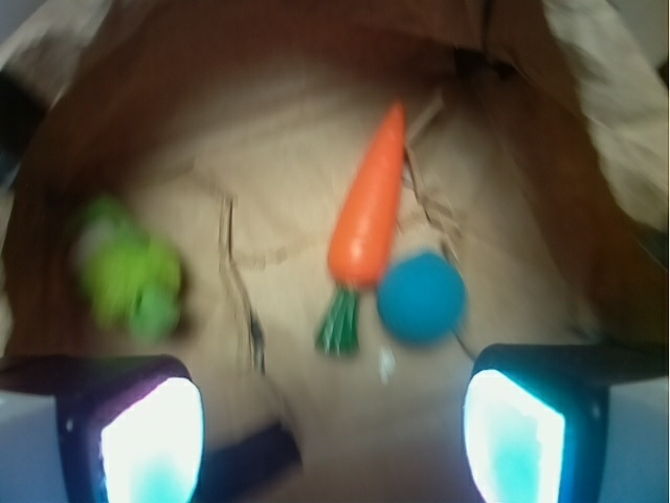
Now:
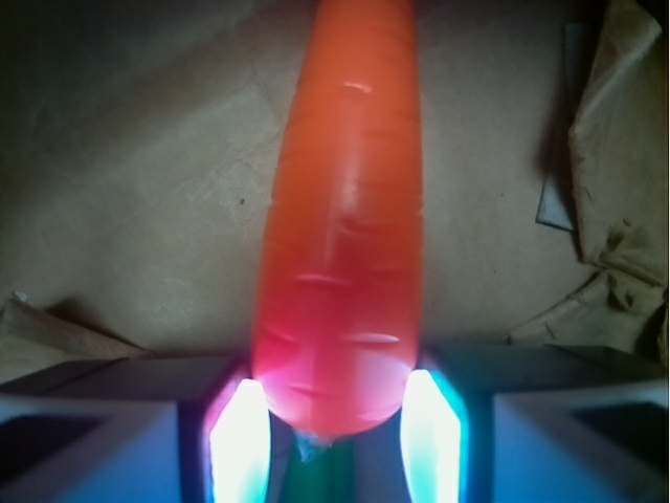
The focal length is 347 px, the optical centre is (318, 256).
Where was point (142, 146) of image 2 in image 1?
[239, 126]
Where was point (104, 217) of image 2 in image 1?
[217, 150]
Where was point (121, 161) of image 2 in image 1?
[230, 131]
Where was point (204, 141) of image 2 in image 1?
[264, 129]
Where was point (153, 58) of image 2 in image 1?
[251, 95]
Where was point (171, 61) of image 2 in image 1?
[258, 97]
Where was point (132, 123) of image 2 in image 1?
[237, 117]
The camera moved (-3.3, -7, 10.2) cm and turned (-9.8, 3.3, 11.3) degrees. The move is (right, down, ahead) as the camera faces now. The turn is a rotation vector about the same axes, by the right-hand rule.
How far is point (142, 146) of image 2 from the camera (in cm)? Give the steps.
Match in image 1: (239, 126)
Lens distortion: small
With the camera's turn undone = (239, 126) rotated by (9.8, -3.3, -11.3) degrees = (178, 73)
Parallax in y = 73 − 146 = -73 px
Pixels from centre = 73 − 256 = -183 px
Depth = (focal length × move down − pixels from centre × move ahead) ÷ parallax = (347 × (-7) − (-183) × 10.2) ÷ (-73) = (-2429 − (-1866.6)) ÷ (-73) = -562.4 ÷ (-73) = 7.7 cm
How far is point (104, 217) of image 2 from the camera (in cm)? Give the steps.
Match in image 1: (217, 150)
Lens distortion: too large to triangulate
Depth ≈ 7.9 cm
